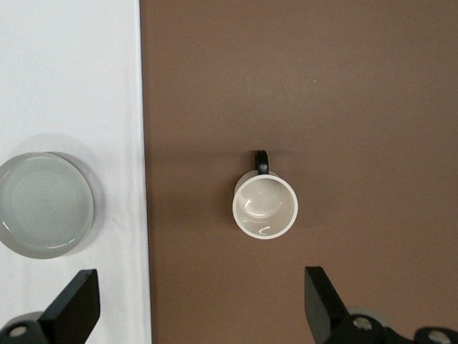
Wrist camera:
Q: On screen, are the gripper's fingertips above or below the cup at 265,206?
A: Below
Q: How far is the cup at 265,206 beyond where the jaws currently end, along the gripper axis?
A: Approx. 0.399 m
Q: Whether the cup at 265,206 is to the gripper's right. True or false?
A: True
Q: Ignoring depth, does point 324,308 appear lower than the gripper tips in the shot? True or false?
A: True
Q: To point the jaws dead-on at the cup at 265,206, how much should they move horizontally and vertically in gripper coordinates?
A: Right: 0.081 m, down: 0.084 m
